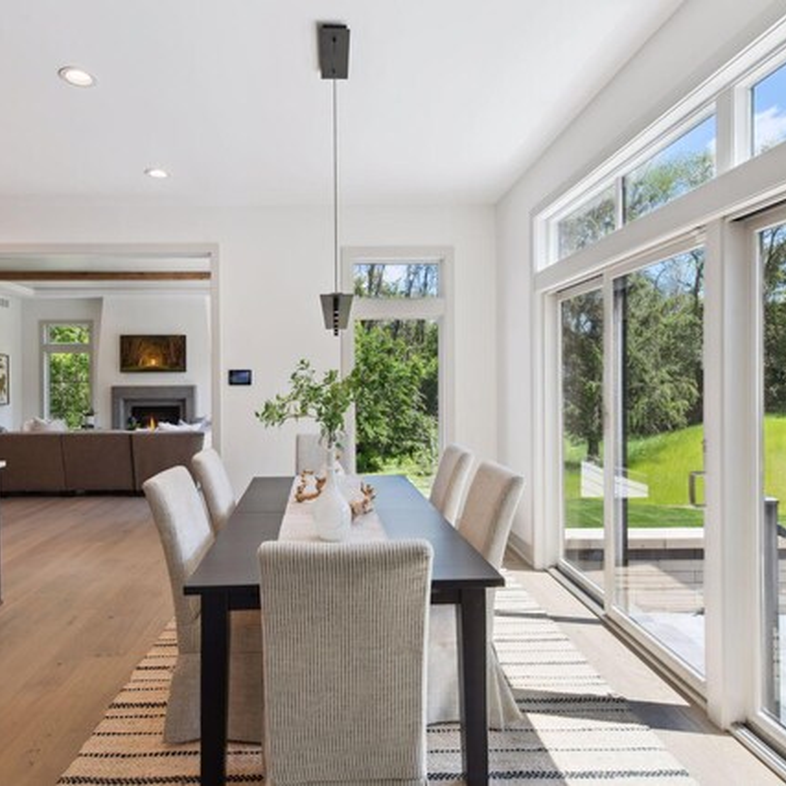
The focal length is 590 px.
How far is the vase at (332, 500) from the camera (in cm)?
202.7
